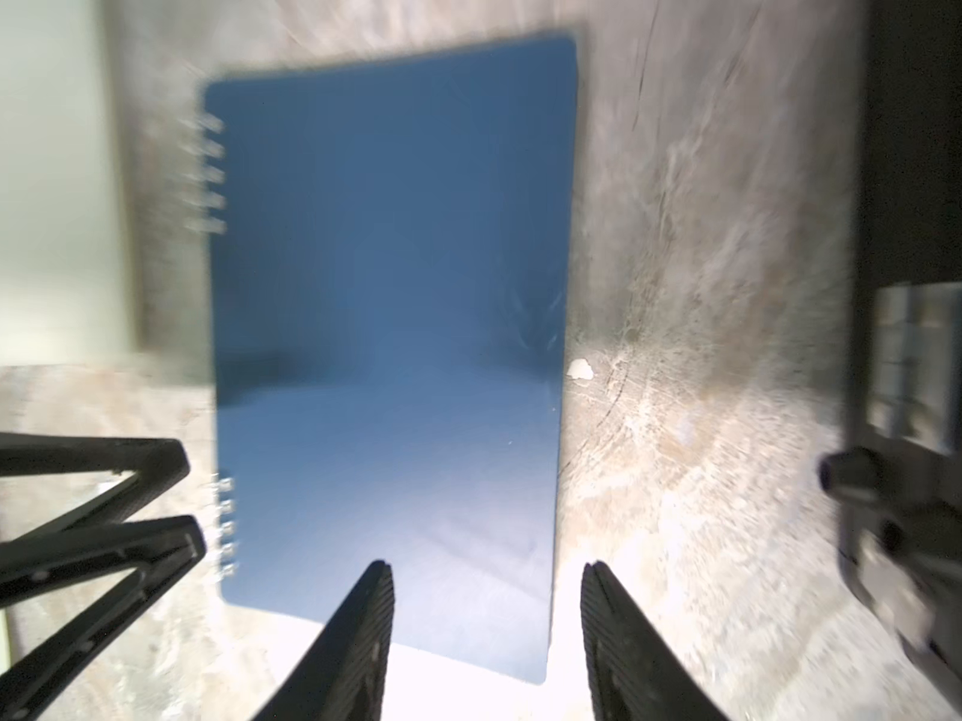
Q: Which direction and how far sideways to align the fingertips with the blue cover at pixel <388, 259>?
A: I'd say 1.4 inches left.
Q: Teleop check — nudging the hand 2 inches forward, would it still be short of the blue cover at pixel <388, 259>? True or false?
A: true
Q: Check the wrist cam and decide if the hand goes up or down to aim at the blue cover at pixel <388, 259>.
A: Shift up.
